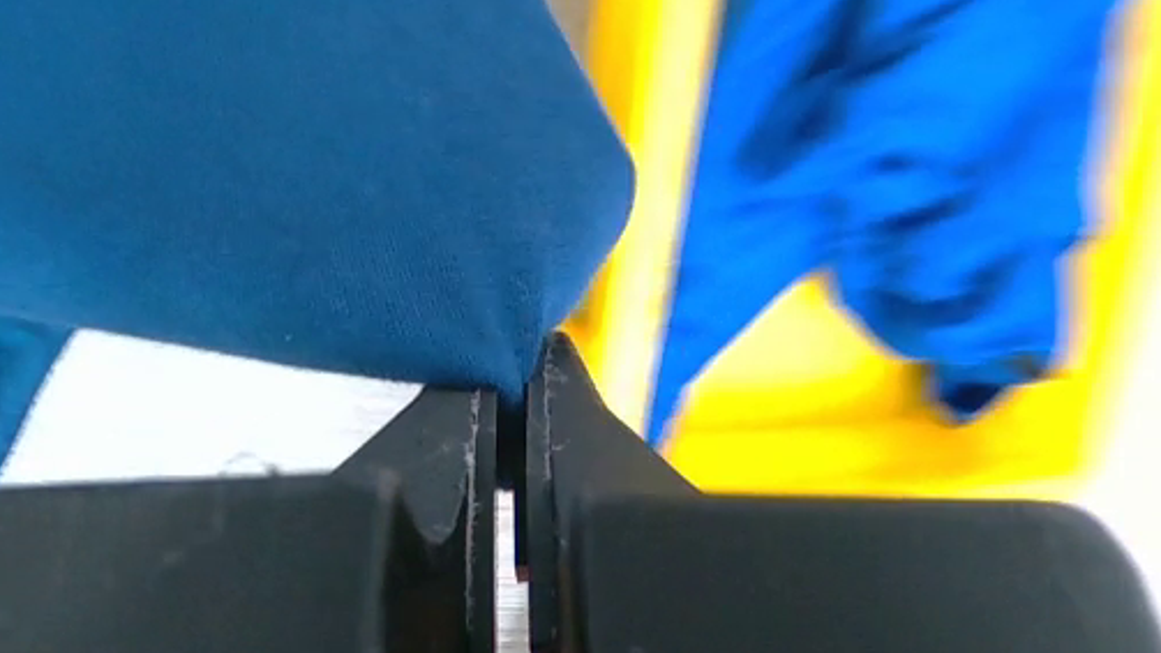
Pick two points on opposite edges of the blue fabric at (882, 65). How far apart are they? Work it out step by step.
Actual size ≈ 12.3 cm
Edges: (720, 35), (1092, 104)
Apparent size = √((1092 - 720)² + (104 - 35)²) = 378 px
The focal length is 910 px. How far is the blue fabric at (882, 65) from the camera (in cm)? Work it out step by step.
Depth = focal length · actual size / apparent size = 910 · 12.3 / 378 = 29.6 cm
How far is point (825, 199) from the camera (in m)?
0.331
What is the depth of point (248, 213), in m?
0.164
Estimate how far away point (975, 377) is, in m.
0.375
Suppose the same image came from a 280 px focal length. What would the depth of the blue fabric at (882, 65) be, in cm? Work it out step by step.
Depth = focal length · actual size / apparent size = 280 · 12.3 / 378 = 9.1 cm
